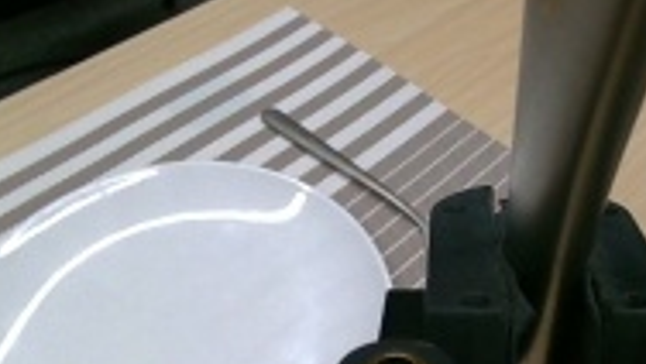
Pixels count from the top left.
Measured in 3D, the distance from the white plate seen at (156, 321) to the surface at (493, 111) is 23.4 cm.
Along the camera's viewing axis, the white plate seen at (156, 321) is 37.3 cm out.
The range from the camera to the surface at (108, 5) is 159.7 cm.
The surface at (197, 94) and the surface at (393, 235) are 16.2 cm apart.
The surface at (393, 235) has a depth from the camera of 40.4 cm.
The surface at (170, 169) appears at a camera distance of 41.8 cm.
